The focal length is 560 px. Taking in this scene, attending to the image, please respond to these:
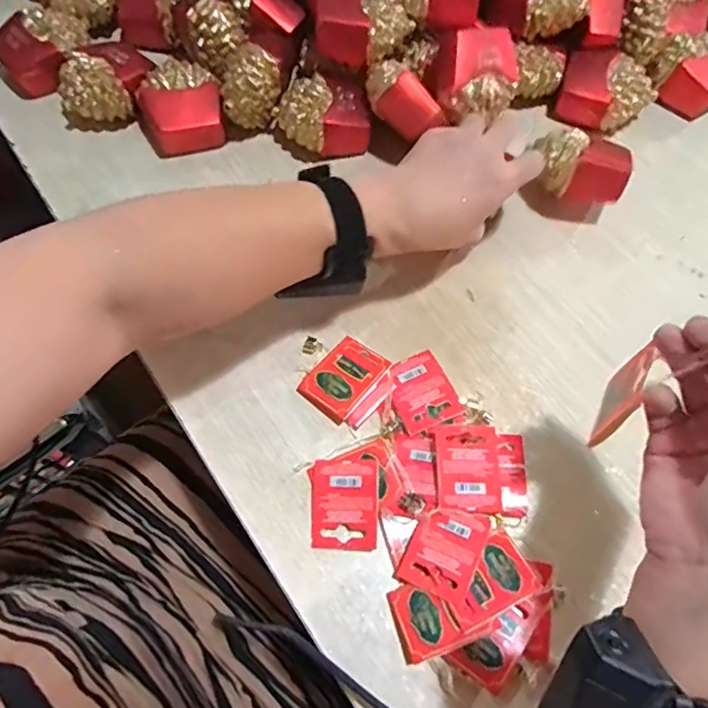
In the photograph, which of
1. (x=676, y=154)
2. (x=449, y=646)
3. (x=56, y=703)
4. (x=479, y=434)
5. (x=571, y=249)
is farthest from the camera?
(x=676, y=154)

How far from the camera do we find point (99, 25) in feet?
1.850

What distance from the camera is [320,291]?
16.68 inches

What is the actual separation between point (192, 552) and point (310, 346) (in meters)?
0.239

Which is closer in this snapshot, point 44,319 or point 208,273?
point 44,319

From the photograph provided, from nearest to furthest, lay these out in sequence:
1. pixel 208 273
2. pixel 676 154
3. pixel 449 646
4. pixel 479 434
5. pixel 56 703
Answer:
pixel 56 703 < pixel 208 273 < pixel 449 646 < pixel 479 434 < pixel 676 154

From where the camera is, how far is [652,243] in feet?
1.632

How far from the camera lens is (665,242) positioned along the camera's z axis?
19.62 inches

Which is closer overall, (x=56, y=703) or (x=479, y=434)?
(x=56, y=703)

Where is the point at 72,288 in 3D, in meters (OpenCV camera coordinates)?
(-0.132, -0.031, 0.264)

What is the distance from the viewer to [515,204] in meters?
0.511

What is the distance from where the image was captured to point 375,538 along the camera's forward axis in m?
0.383

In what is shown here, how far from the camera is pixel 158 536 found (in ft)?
1.727

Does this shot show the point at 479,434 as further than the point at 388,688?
Yes

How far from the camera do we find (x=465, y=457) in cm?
39.3

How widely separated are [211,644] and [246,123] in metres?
0.460

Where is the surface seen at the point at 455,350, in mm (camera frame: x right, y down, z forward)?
(80, -3, 449)

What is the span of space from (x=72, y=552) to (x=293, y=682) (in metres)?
0.223

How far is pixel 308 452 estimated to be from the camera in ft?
1.349

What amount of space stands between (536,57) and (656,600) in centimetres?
48.1

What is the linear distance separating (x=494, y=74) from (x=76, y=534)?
0.544 metres

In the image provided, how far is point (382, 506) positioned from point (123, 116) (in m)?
0.419

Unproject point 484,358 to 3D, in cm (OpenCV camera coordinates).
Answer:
(10.4, 0.3, 45.0)
